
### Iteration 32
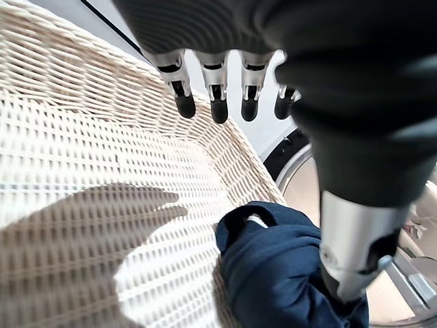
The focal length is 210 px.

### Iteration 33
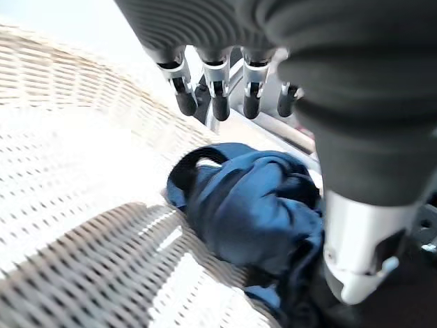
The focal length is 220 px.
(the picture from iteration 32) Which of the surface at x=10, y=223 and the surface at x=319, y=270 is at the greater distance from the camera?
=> surface at x=319, y=270
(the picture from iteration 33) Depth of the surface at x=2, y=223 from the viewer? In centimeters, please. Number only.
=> 11.1
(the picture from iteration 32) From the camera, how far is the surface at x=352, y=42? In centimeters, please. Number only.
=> 4.4
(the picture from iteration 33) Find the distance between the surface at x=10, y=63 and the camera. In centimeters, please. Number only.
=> 17.8
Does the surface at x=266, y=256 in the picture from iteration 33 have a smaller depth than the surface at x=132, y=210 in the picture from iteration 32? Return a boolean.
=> true
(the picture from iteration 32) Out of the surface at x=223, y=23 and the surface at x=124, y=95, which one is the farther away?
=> surface at x=124, y=95
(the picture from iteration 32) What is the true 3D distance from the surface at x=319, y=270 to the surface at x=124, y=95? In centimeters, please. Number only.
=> 24.1
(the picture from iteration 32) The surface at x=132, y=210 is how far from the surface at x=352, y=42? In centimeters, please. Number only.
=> 18.6
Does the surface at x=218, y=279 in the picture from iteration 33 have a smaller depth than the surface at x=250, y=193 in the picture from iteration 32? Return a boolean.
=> true
